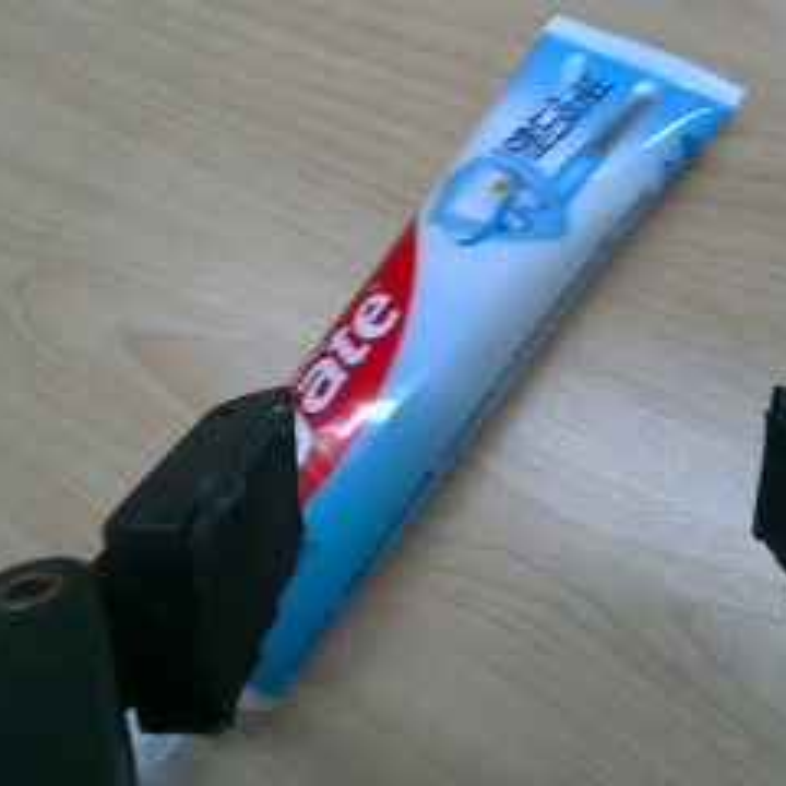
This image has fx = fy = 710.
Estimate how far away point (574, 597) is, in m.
0.158
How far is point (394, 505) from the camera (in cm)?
14.5
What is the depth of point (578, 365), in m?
0.178
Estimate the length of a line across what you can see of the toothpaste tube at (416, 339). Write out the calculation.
Physical size ≈ 3.8 cm
Edge pixels: (359, 295), (497, 401)
Size in the image = sqrt((497 - 359)^2 + (401 - 295)^2) = 174 px
